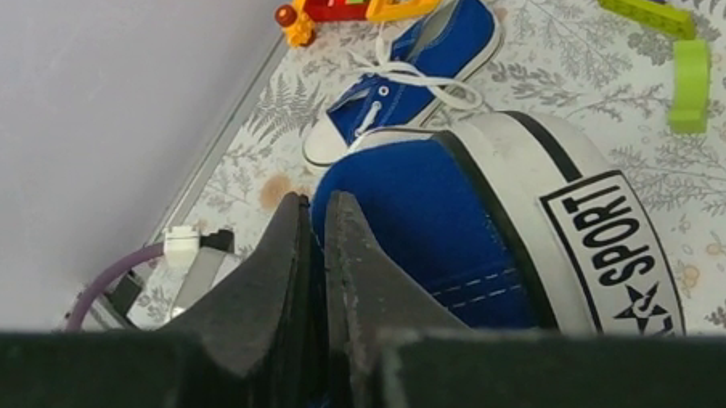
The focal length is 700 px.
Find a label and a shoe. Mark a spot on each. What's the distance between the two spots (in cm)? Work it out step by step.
Label: pixel (595, 211), depth: about 14.8 cm
Shoe: pixel (420, 69), depth: about 71.2 cm
Difference across the image: about 8.0 cm
Depth difference = 71.2 - 14.8 = 56.4 cm
Total distance = sqrt(difference across the image^2 + depth difference^2) = sqrt(8.0^2 + 56.4^2) = 57.0 cm
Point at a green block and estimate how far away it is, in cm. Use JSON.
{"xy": [665, 18], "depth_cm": 60.1}
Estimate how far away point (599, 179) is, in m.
0.153
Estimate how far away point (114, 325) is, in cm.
87.5
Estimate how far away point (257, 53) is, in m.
0.970
